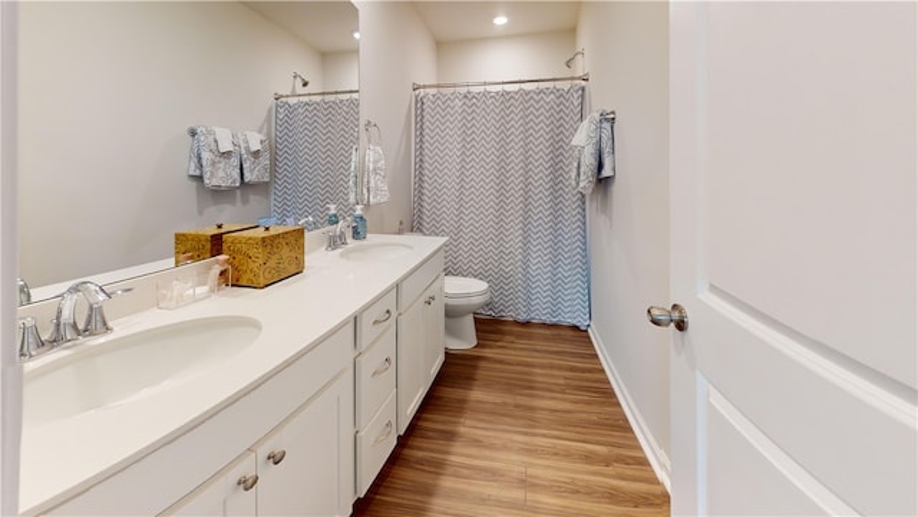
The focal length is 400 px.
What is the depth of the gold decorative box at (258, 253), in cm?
130.0
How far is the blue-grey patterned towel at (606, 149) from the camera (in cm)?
228.7
